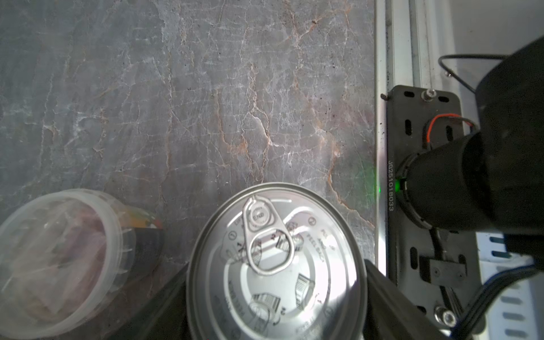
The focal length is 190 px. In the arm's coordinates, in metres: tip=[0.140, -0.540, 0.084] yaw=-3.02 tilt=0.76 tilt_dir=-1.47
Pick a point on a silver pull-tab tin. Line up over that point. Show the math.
Silver pull-tab tin: at (274, 265)
Where the gripper would land: (274, 272)
Offset right in the image ≈ -0.001 m
Offset up in the image ≈ 0.007 m
Image right, in the arm's axes = (cos(yaw), sin(yaw)) = (cos(-3.02), sin(-3.02)) = (-0.993, -0.121)
Image up, in the arm's axes = (-sin(yaw), cos(yaw)) = (0.121, -0.993)
Move = offset right · image right + offset up · image up = -0.001 · (-0.993, -0.121) + 0.007 · (0.121, -0.993) = (0.002, -0.007) m
Target = tip + move = (0.140, -0.540) + (0.002, -0.007) = (0.142, -0.547) m
Distance to move = √(0.002² + (-0.007)²) = 0.007 m
Lined up already (within 0.02 m)? 0.007 < 0.02, so yes
